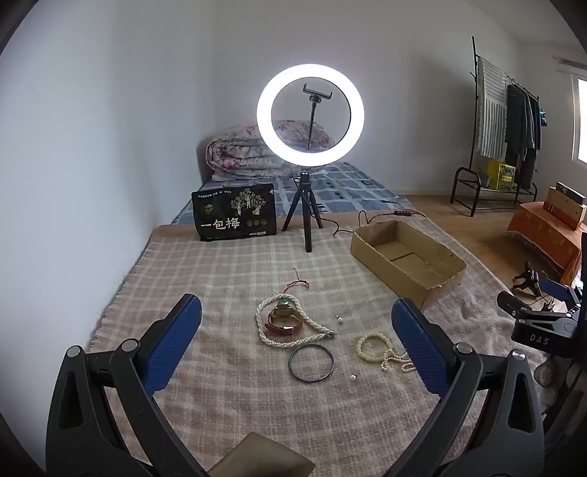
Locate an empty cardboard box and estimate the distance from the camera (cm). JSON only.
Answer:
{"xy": [405, 254], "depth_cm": 55.3}

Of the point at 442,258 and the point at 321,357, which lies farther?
the point at 442,258

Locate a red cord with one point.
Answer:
(299, 281)

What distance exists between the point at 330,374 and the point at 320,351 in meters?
0.046

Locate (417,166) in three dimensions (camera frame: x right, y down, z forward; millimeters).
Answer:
(1169, -672, 1862)

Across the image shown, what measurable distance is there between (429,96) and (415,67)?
0.296 meters

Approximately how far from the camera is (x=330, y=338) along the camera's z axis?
0.356 metres

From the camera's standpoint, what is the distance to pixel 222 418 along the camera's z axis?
22.9 cm

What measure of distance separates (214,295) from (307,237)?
0.283 m

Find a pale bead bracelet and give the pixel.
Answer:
(372, 346)

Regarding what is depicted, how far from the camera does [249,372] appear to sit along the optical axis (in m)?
0.301

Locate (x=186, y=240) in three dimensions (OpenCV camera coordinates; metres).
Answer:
(-0.322, 0.007, 0.641)

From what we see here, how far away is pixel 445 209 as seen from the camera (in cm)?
168.1

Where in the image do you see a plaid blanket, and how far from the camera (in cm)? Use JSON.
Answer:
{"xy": [226, 265], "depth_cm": 53.6}

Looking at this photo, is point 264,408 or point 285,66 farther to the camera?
point 285,66

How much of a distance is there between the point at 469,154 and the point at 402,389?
8.438ft

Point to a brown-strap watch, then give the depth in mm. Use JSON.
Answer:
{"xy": [284, 320], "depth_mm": 393}

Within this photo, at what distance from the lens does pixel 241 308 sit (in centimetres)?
41.7

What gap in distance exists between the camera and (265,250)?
0.598 metres

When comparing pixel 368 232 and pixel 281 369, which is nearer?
pixel 281 369

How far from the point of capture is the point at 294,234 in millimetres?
669

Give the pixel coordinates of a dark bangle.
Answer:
(311, 362)

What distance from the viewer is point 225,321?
0.385m
